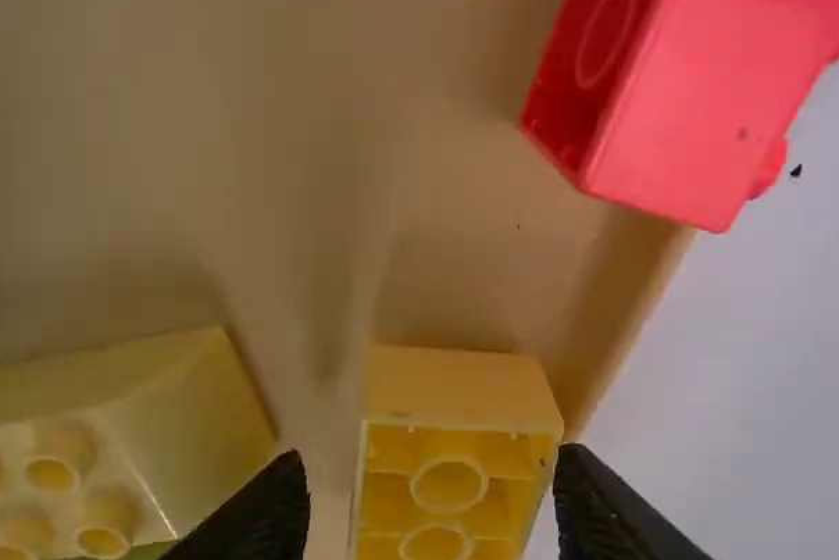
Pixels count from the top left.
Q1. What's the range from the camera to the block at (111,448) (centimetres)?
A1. 8.7 centimeters.

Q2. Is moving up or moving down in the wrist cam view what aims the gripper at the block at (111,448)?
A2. Up.

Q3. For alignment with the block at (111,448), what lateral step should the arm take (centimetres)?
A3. 5.2 centimeters left.

